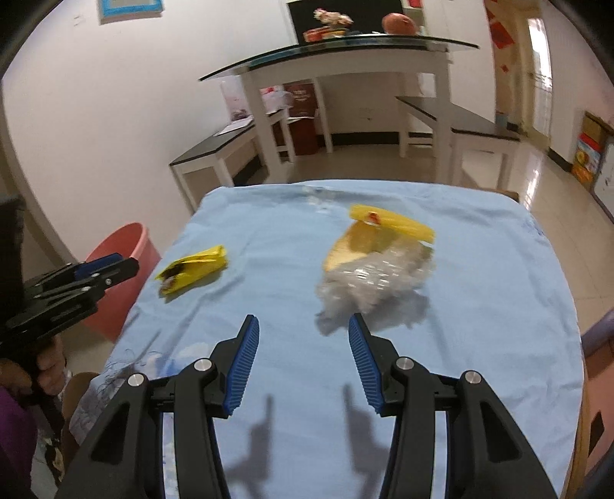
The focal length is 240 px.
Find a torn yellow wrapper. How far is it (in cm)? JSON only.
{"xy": [192, 269], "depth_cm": 25.2}
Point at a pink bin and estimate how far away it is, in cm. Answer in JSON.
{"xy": [122, 303], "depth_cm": 26.5}
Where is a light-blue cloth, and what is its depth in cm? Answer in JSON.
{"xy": [479, 306], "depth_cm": 16.2}
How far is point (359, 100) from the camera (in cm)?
148.6
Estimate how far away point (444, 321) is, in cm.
16.4
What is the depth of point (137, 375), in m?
0.06
